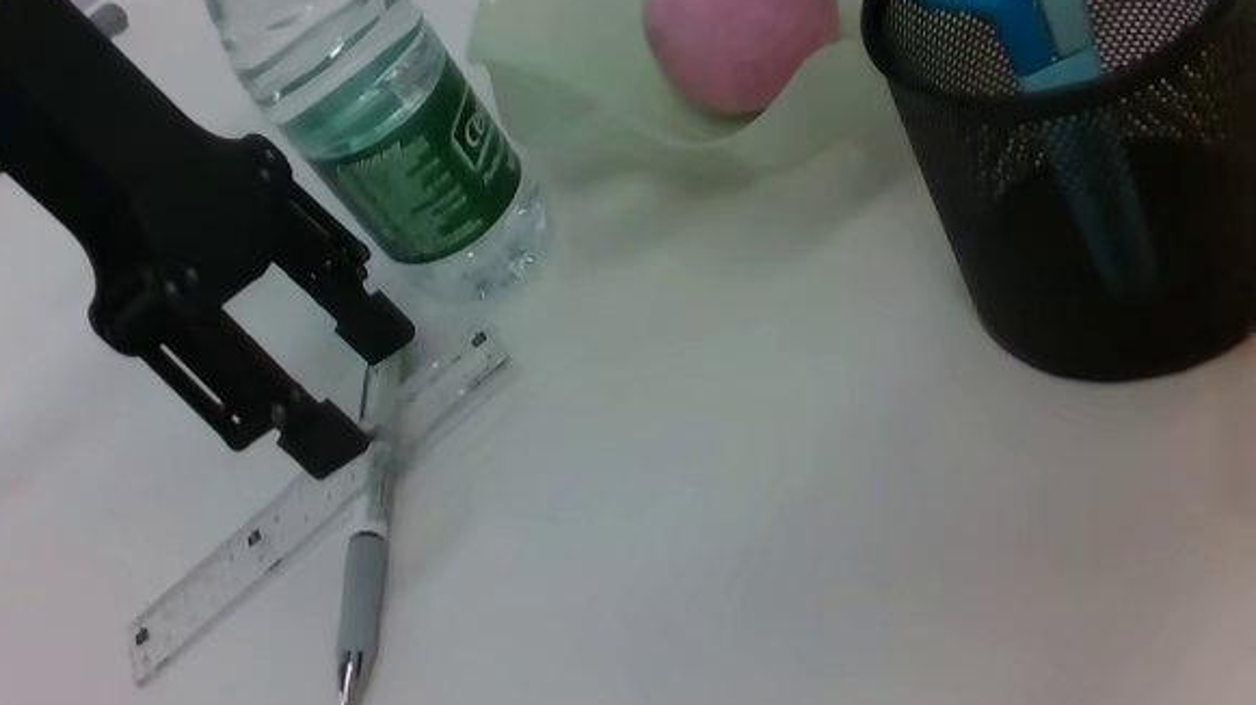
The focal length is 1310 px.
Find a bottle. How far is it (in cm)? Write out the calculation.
Position in the image: (331, 46)
Endpoints: (266, 116), (416, 7)
Size in pixels = √((416 - 266)² + (116 - 7)²) = 185 px
Real size ≈ 5.8 cm
Depth = focal length × real size / size in pixels = 1310 × 5.8 / 185 = 41.1 cm
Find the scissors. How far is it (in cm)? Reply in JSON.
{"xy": [1047, 40], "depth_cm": 31.2}
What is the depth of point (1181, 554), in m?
0.299
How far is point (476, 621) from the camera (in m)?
0.378
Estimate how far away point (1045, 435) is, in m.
0.333
